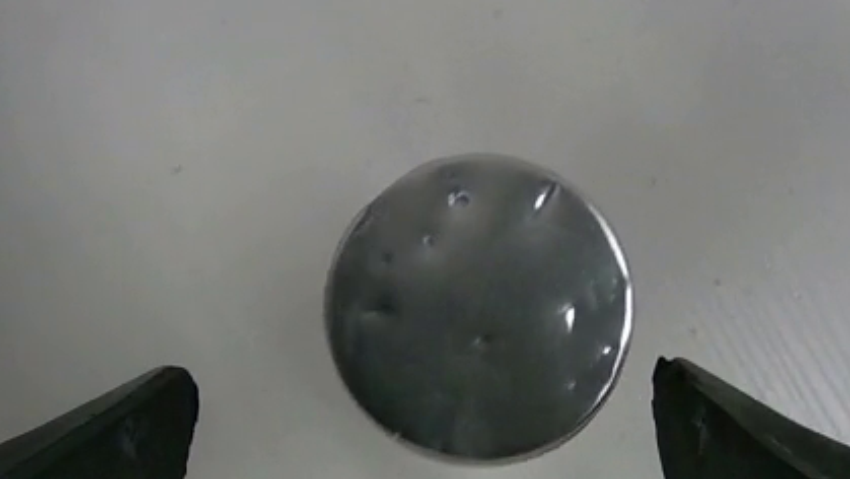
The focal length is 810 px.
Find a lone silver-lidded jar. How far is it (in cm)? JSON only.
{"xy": [479, 305], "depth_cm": 14.4}
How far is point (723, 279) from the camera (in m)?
0.286
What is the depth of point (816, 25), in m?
0.299
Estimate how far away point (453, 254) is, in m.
0.147
